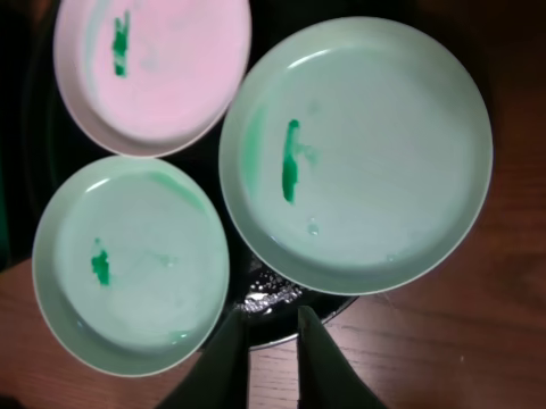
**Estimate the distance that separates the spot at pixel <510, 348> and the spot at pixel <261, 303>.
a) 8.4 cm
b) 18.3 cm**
b) 18.3 cm

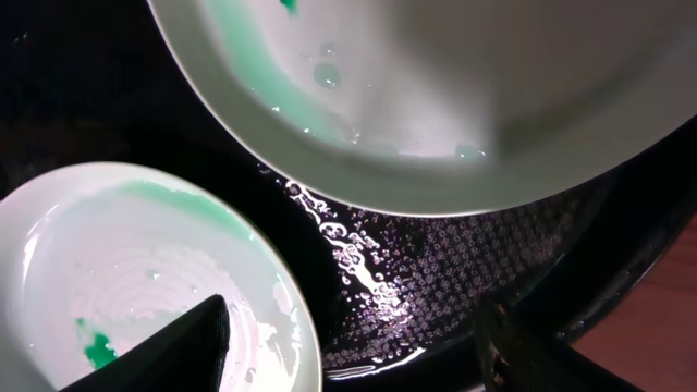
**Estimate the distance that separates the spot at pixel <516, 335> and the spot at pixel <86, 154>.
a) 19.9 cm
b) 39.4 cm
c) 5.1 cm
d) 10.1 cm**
a) 19.9 cm

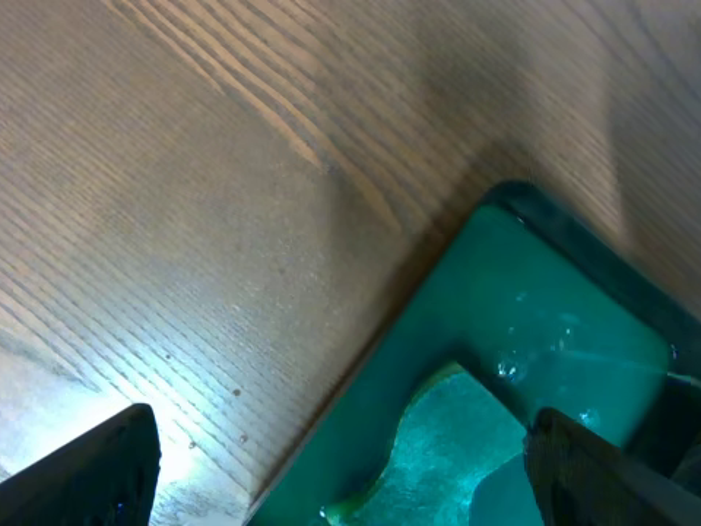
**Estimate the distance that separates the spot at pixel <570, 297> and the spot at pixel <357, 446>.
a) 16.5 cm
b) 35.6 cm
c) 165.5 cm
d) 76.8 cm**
a) 16.5 cm

